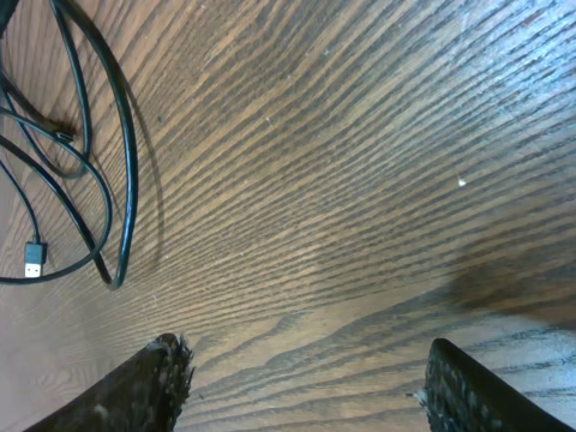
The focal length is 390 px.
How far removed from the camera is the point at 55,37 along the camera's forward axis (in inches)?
7.96

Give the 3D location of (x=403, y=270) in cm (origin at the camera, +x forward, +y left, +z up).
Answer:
(11.3, -3.4, -1.6)

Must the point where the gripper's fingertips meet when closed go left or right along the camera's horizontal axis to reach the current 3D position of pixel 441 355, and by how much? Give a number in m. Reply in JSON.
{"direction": "right", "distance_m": 0.028}

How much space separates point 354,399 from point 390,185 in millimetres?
89

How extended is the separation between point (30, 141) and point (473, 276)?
293 mm

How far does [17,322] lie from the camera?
571 mm

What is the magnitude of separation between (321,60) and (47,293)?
0.40 m

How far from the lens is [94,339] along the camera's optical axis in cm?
34.7

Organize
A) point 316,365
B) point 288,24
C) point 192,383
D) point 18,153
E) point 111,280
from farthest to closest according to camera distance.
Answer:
point 18,153, point 111,280, point 192,383, point 316,365, point 288,24

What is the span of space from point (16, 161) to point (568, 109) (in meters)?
0.36

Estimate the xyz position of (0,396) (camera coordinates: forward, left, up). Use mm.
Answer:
(817, 577, -364)

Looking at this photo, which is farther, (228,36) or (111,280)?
(111,280)

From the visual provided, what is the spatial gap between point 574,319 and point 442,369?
0.112 feet

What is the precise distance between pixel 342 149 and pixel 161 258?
0.14 m

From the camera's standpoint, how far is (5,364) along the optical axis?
0.81 m

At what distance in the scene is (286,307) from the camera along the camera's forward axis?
15.5 cm

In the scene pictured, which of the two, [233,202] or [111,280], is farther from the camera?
[111,280]

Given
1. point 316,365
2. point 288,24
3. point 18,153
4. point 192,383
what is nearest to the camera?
point 288,24

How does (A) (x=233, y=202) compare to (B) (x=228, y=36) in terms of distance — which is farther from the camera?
(A) (x=233, y=202)

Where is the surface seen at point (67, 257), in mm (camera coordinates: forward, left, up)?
(315, 172, -32)

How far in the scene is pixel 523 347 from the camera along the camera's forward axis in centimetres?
9.6

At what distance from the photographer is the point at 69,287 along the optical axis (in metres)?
0.34

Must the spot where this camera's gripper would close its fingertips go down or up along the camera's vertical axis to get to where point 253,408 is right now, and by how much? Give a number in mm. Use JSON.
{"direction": "down", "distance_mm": 66}

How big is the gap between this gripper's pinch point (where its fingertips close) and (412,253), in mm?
41

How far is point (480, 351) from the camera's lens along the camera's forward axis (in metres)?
0.10

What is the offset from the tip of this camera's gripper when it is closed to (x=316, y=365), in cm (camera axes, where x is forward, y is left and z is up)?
(6.1, -0.6, -2.6)

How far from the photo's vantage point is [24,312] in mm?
513
